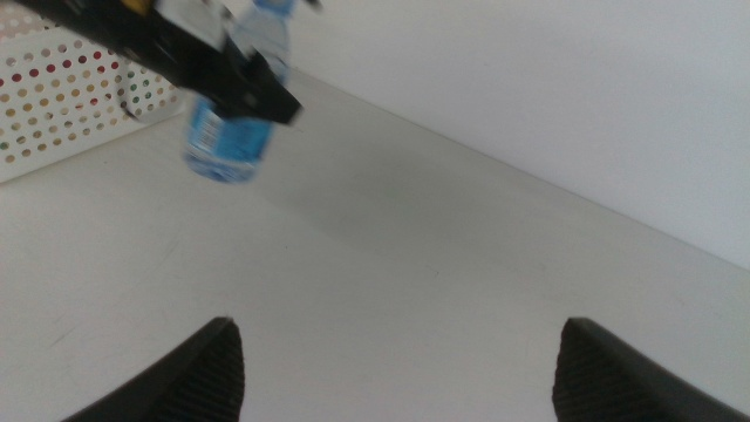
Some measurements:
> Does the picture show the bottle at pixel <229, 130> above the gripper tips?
Yep
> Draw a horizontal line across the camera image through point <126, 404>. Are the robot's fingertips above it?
Yep
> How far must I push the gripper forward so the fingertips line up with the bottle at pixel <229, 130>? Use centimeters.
28.4 cm
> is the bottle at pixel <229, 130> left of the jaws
Yep
